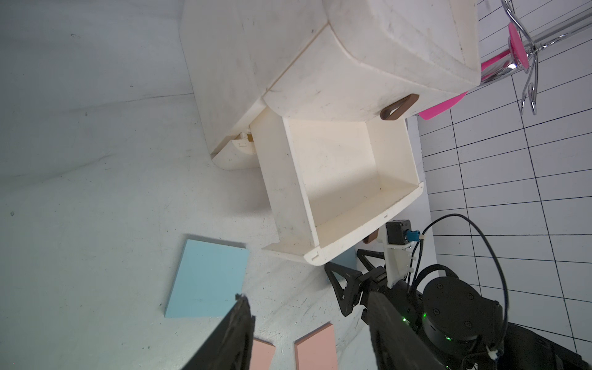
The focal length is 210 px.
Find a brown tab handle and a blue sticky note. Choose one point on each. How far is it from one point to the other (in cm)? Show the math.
Brown tab handle: pixel (401, 104), depth ≈ 21.3 cm
Blue sticky note: pixel (212, 266), depth ≈ 25.6 cm
Gap across the image ≈ 27.4 cm
Depth gap = 25.6 − 21.3 = 4.3 cm
Straight-line distance = √(gap across the image² + depth gap²) = √(27.4² + 4.3²) = 27.7 cm
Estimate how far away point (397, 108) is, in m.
0.218
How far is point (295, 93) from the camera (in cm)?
14.6
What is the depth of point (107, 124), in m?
0.218
